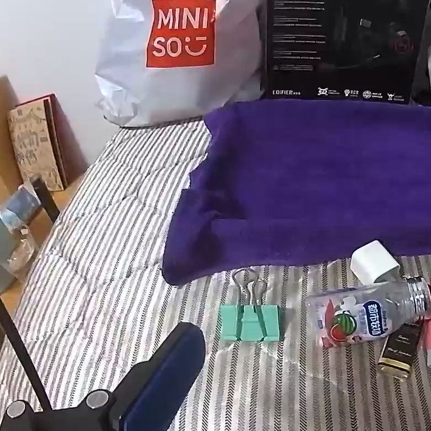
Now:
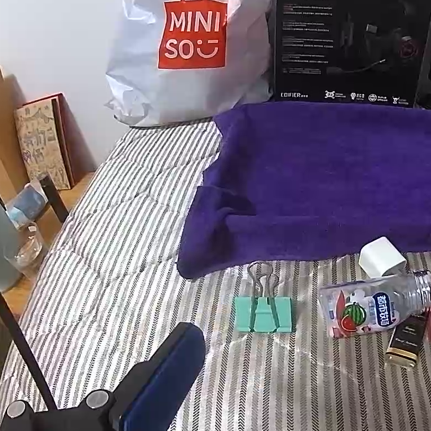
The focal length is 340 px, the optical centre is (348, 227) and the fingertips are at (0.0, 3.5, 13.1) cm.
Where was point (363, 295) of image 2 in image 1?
[354, 302]
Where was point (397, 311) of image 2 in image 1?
[389, 319]
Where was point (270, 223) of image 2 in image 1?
[259, 227]
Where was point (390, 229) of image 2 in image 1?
[384, 232]
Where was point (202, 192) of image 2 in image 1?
[188, 195]
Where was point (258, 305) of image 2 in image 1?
[244, 314]
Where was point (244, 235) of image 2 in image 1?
[231, 239]
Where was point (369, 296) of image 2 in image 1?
[360, 304]
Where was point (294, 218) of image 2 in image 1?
[283, 221]
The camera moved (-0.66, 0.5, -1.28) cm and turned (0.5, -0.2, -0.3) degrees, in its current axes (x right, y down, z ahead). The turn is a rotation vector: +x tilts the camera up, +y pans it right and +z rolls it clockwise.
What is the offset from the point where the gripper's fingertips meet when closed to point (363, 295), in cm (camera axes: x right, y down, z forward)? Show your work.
Match in image 1: (354, 302)
Lens distortion: too large to triangulate
Depth: about 22.4 cm
Right of the camera = (x - centre x) * depth / focal length = (363 - 348) * 22.4 / 340 = 1.0 cm
Down from the camera = (y - centre y) * depth / focal length = (295 - 227) * 22.4 / 340 = 4.5 cm
From the fingertips = (right, down, depth) - fingertips = (1.0, 4.5, 22.4) - (0.0, 3.5, 13.1) = (1.0, 1.0, 9.3) cm
Would the fingertips close on that exact spot? no
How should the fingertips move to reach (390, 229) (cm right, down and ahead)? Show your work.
Match in image 1: (384, 232)
Lens distortion: small
Without the rotation = (384, 232) rotated by (-0.5, 0.2, 0.3) degrees = (385, 235)
Parallax in y = 235 - 229 = 6 px, too small to triangulate
Depth: about 27.8 cm
Right of the camera = (x - centre x) * depth / focal length = (390 - 348) * 27.8 / 340 = 3.4 cm
Down from the camera = (y - centre y) * depth / focal length = (229 - 227) * 27.8 / 340 = 0.2 cm
From the fingertips = (right, down, depth) - fingertips = (3.4, 0.2, 27.8) - (0.0, 3.5, 13.1) = (3.4, -3.3, 14.7) cm
Would the fingertips close on that exact spot? no
